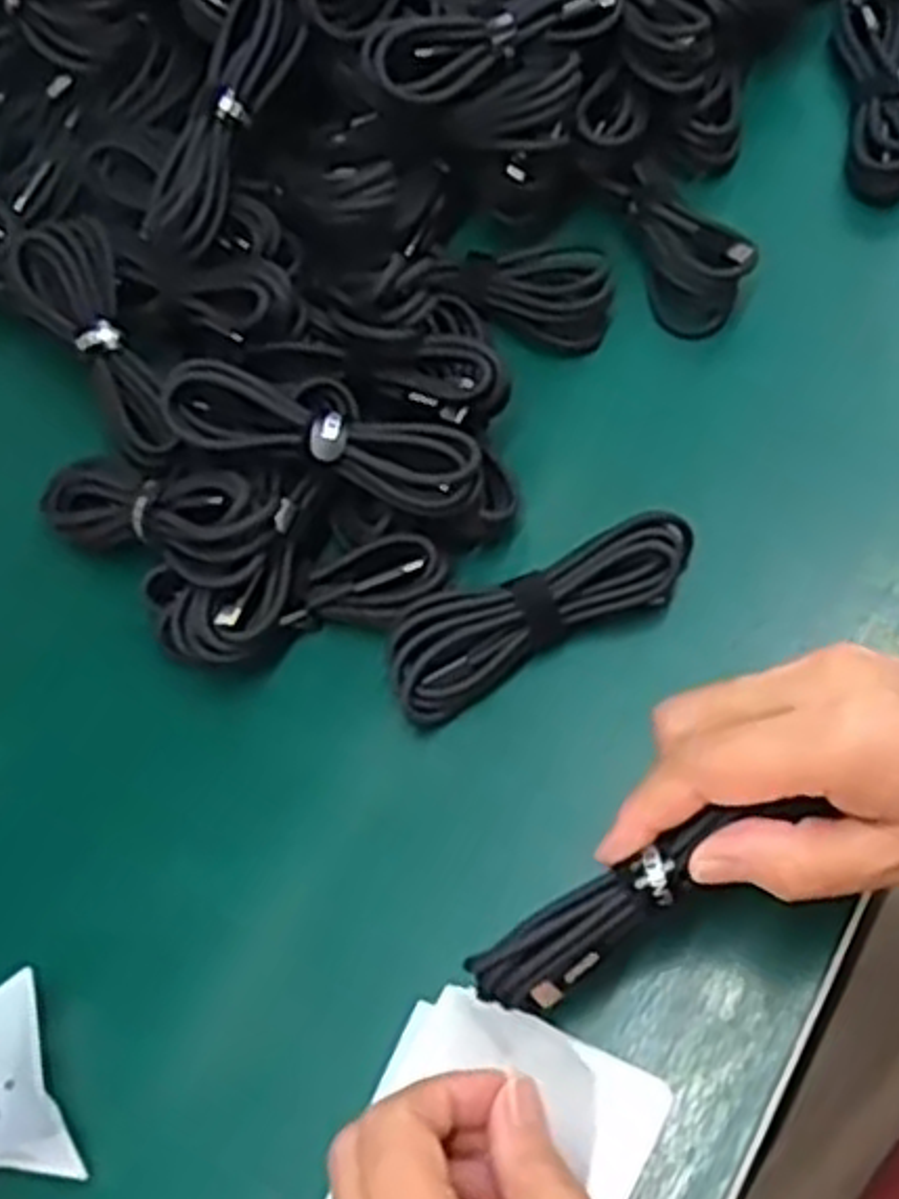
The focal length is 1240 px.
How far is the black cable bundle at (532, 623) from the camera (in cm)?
43.4
